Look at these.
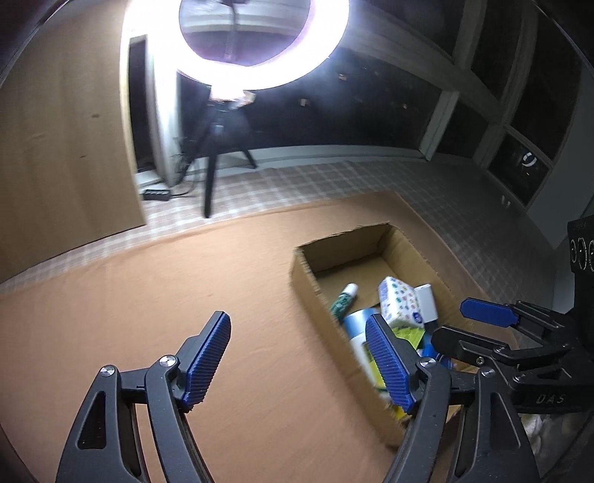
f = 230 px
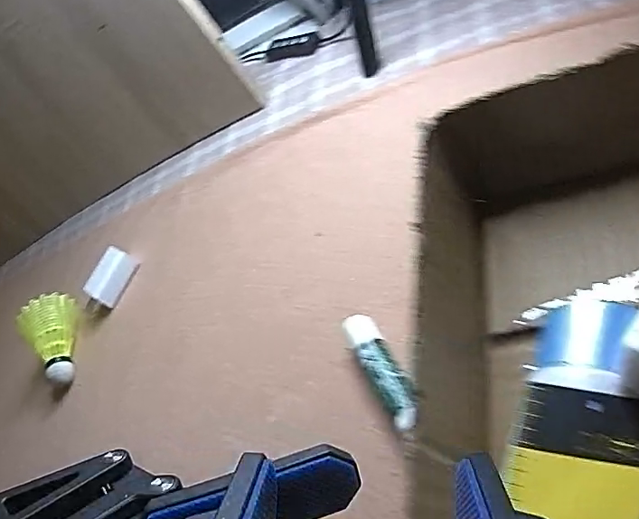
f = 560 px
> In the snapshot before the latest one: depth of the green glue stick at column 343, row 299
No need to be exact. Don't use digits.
Twenty-eight centimetres
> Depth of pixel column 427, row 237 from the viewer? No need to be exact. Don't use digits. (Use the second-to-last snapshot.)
Forty-one centimetres
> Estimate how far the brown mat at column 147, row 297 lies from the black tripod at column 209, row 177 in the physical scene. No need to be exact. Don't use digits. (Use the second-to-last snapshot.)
Twenty centimetres
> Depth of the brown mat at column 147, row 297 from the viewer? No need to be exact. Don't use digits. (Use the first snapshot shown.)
Twenty-four centimetres
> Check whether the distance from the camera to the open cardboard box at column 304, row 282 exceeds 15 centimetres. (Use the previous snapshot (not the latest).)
Yes
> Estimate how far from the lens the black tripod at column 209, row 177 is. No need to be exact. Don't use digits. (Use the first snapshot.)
Thirty-two centimetres
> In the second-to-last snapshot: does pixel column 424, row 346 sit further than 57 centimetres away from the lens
No
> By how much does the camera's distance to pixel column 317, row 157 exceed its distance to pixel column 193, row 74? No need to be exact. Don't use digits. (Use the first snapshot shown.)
Thirty-two centimetres
